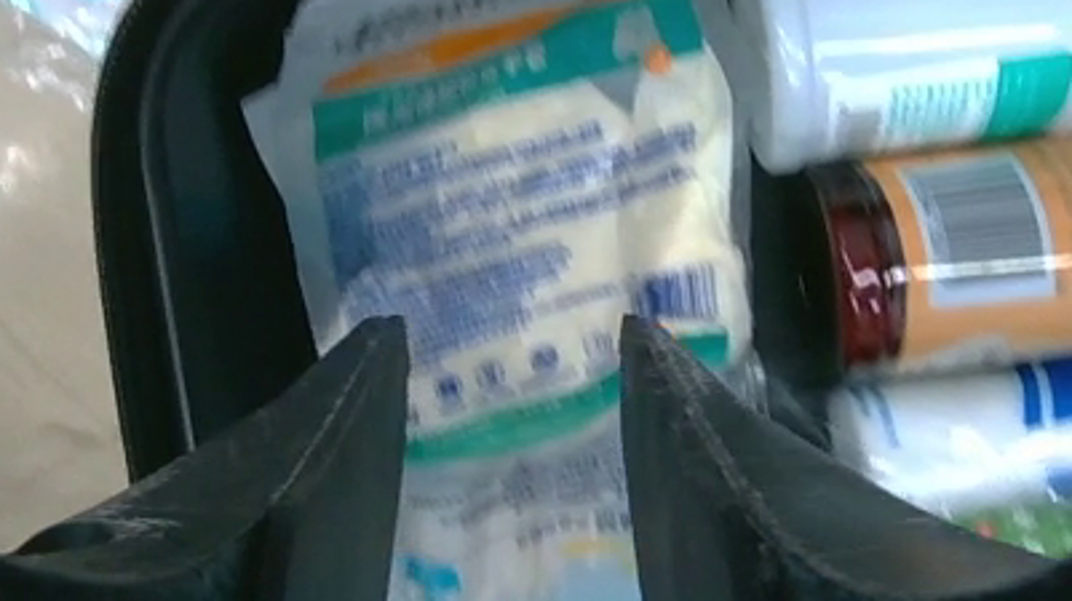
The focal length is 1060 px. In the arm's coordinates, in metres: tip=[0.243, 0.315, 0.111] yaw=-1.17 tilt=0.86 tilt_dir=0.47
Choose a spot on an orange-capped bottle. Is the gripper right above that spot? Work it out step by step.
Orange-capped bottle: pixel (1049, 247)
Where the gripper would land: (537, 299)
Offset right in the picture ≈ 0.093 m
Offset up in the picture ≈ 0.012 m
Picture right, in the arm's axes = (cos(yaw), sin(yaw)) = (cos(-1.17), sin(-1.17)) = (0.390, -0.921)
Picture up, in the arm's axes = (-sin(yaw), cos(yaw)) = (0.921, 0.390)
Move = offset right × picture right + offset up × picture up = 0.093 × (0.390, -0.921) + 0.012 × (0.921, 0.390) = (0.047, -0.081) m
New position = tip + move = (0.243, 0.315) + (0.047, -0.081) = (0.290, 0.234) m
Length of the move = √(0.047² + (-0.081)²) = 0.094 m
Lined up (within 0.02 m)? 0.094 ≥ 0.02, so no
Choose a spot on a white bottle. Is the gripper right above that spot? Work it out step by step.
White bottle: pixel (995, 25)
Where the gripper would land: (537, 299)
Offset right in the picture ≈ 0.082 m
Offset up in the picture ≈ 0.051 m
Picture right, in the arm's axes = (cos(yaw), sin(yaw)) = (cos(-1.17), sin(-1.17)) = (0.390, -0.921)
Picture up, in the arm's axes = (-sin(yaw), cos(yaw)) = (0.921, 0.390)
Move = offset right × picture right + offset up × picture up = 0.082 × (0.390, -0.921) + 0.051 × (0.921, 0.390) = (0.079, -0.056) m
New position = tip + move = (0.243, 0.315) + (0.079, -0.056) = (0.322, 0.259) m
Length of the move = √(0.079² + (-0.056)²) = 0.097 m
Lined up (within 0.02 m)? 0.097 ≥ 0.02, so no
